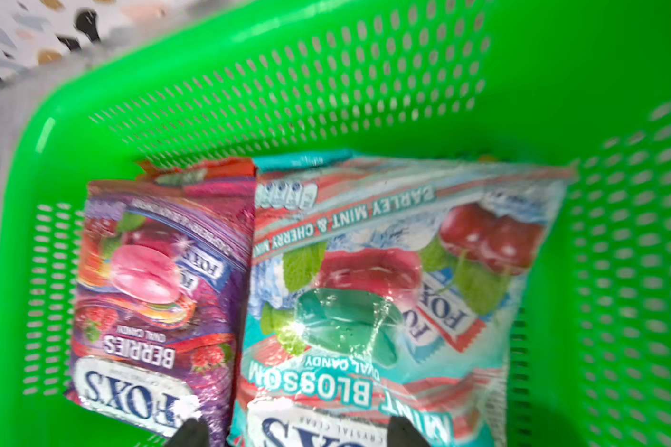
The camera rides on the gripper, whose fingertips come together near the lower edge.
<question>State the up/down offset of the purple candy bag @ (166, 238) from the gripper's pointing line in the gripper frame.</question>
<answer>10 mm up.</answer>
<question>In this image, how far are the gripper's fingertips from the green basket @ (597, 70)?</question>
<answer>166 mm.</answer>
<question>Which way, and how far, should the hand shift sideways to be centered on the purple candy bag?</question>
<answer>80 mm left.</answer>
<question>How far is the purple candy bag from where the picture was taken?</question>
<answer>190 mm.</answer>
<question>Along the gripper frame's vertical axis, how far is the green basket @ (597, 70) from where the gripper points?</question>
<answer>92 mm up.</answer>
